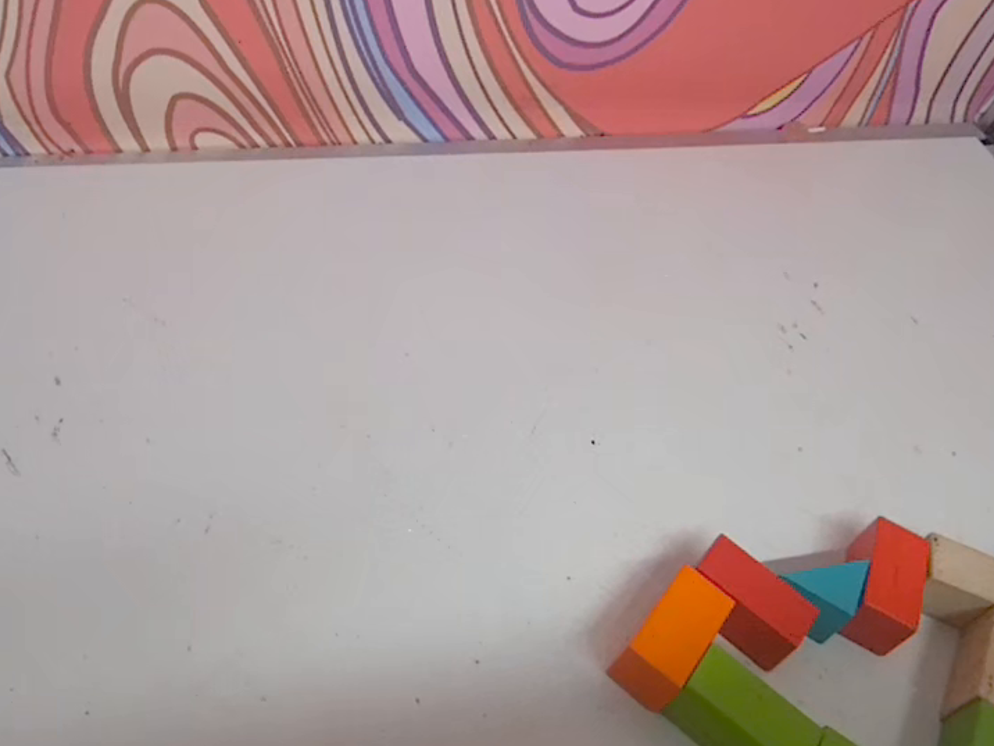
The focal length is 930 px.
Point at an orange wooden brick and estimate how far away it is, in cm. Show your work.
Pixel: (660, 660)
Opposite edges: (634, 694), (713, 584)
Size in the image = sqrt((713 - 634)^2 + (694 - 584)^2) = 135 px
True size: about 6.6 cm
Distance = focal length * true size / size in the image = 930 * 6.6 / 135 = 45.5 cm
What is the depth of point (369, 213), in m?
0.611
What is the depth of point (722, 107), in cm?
75.3
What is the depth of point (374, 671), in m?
0.435
